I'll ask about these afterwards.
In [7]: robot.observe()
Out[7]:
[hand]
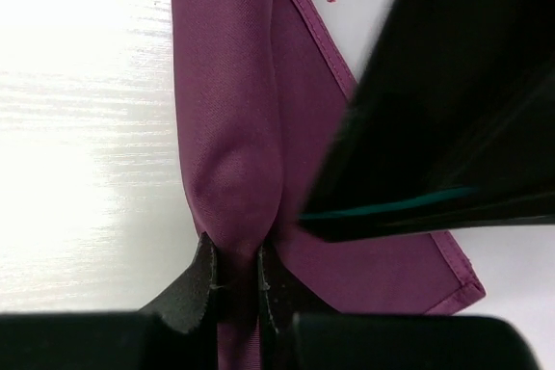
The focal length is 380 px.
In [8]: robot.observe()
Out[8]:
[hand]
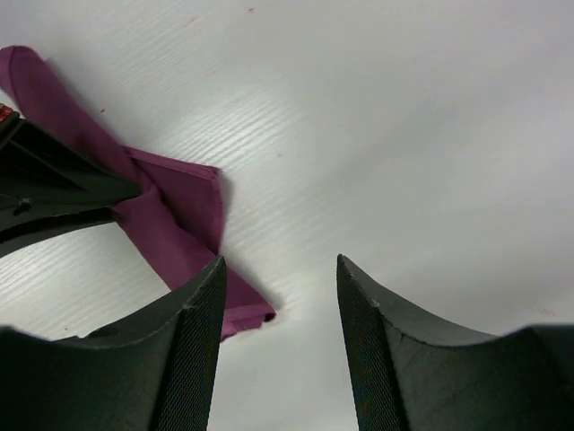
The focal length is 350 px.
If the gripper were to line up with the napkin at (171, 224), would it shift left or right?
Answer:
left
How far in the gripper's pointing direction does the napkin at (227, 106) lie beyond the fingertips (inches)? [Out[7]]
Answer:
0.8in
